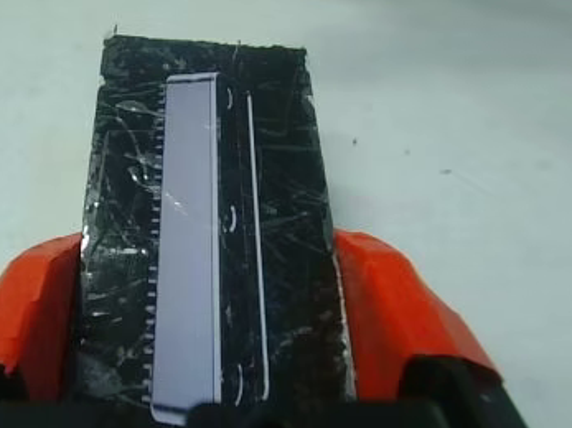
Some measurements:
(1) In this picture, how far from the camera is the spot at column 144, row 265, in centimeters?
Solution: About 11.0 cm.
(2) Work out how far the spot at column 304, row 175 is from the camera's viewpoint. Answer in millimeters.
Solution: I'd say 132 mm.
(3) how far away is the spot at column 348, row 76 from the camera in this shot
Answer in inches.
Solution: 8.7 in or so.
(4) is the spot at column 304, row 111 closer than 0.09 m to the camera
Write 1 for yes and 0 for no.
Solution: 0
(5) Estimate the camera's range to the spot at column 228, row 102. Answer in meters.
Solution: Estimated at 0.143 m.
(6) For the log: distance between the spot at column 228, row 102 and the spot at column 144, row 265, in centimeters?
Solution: It comes to 5.6 cm.
